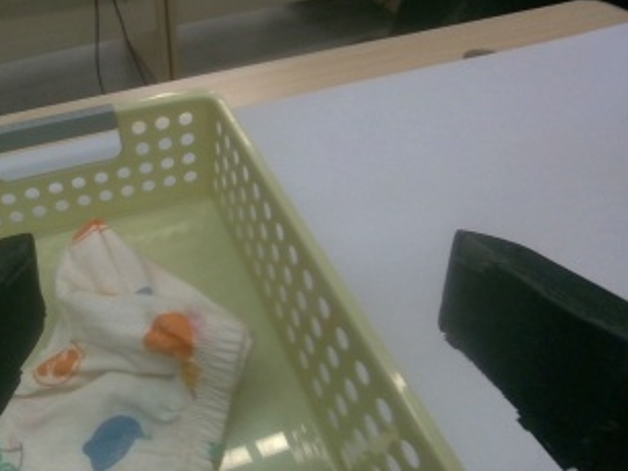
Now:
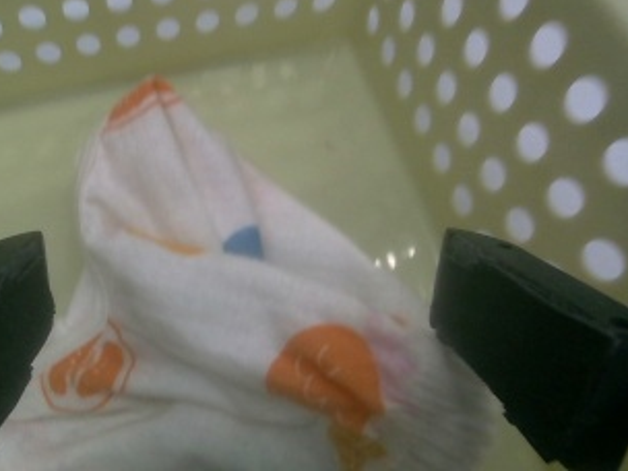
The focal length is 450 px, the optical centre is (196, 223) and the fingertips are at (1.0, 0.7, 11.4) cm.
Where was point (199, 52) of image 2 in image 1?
[123, 207]
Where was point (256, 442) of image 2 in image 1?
[146, 386]
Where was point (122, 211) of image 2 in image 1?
[78, 282]
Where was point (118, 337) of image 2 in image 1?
[76, 347]
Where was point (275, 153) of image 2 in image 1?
[168, 258]
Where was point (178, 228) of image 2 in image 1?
[107, 287]
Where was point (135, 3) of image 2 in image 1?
[87, 183]
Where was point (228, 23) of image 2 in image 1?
[139, 191]
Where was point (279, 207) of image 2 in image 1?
[163, 278]
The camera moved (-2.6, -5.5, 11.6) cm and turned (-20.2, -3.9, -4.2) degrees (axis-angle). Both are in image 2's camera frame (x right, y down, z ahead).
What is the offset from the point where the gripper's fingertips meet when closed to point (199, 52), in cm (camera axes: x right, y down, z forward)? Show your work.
Match in image 1: (123, 207)
Lens distortion: small
With the camera's turn undone = (123, 207) rotated by (20.2, 3.9, 4.2) degrees = (157, 35)
Disparity in x = 157 - 199 = -42 px
Pixels from centre = 157 - 196 = -39 px
Depth = (focal length * move right - pixels from centre * move ahead) / disparity = (450 * (-2.6) - (-39) * 11.6) / (-42) = (-1170 - (-452.4)) / (-42) = -717.6 / (-42) = 17.1 cm
Right of the camera = (x - centre x) * depth / focal length = (199 - 196) * 17.1 / 450 = 0.1 cm
Down from the camera = (y - centre y) * depth / focal length = (52 - 223) * 17.1 / 450 = -6.5 cm
Offset = (right, down, depth) - fingertips = (0.1, -6.5, 17.1) - (1.0, 0.7, 11.4) = (-0.9, -7.2, 5.7) cm
If I closed now, would that point be between the fingertips? no
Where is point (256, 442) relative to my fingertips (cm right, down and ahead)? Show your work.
Match in image 1: (146, 386)
Lens distortion: small
With the camera's turn undone = (146, 386) rotated by (20.2, 3.9, 4.2) degrees = (174, 218)
Disparity in y = 218 - 442 = -224 px
Pixels from centre = 218 - 223 = -5 px
Depth = (focal length * move down - pixels from centre * move ahead) / disparity = (450 * (-5.5) - (-5) * 11.6) / (-224) = (-2475 - (-58)) / (-224) = -2417 / (-224) = 10.8 cm
Right of the camera = (x - centre x) * depth / focal length = (256 - 196) * 10.8 / 450 = 1.4 cm
Down from the camera = (y - centre y) * depth / focal length = (442 - 223) * 10.8 / 450 = 5.3 cm
Offset = (right, down, depth) - fingertips = (1.4, 5.3, 10.8) - (1.0, 0.7, 11.4) = (0.4, 4.6, -0.6) cm
If I closed now, would that point be between the fingertips? no
